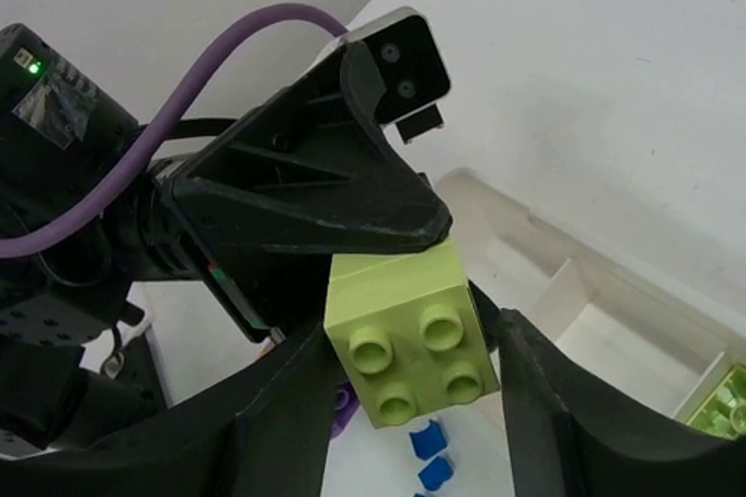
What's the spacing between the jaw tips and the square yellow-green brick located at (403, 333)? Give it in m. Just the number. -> 0.016
